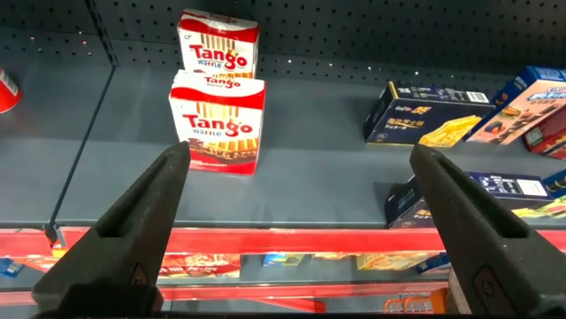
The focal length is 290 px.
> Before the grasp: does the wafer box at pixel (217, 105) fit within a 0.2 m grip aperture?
Yes.
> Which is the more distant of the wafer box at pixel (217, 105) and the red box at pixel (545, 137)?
The red box.
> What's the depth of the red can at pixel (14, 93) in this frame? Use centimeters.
Approx. 44 cm.
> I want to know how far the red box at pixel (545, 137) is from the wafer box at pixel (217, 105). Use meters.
Approx. 0.60 m.
